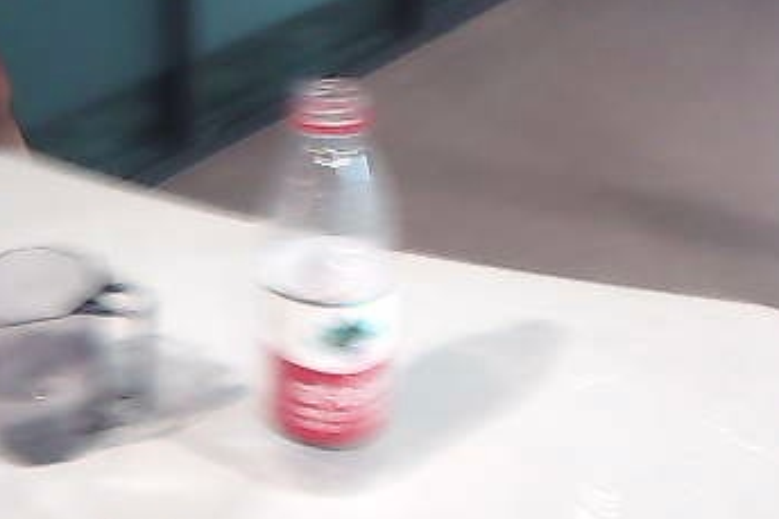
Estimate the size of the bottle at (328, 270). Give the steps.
Real span ≈ 19.1 cm
Edge pixels: (321, 80), (335, 445)
Span in the image = √((335 − 321)² + (445 − 80)²) = 365 px
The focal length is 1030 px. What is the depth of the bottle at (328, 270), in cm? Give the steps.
Depth = focal length × real span ÷ span in the image = 1030 × 19.1 ÷ 365 = 53.9 cm
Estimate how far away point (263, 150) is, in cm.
241.2
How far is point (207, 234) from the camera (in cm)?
80.7
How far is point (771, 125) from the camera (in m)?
2.442
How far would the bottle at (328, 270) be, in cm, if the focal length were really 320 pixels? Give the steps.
Depth = focal length × real span ÷ span in the image = 320 × 19.1 ÷ 365 = 16.7 cm
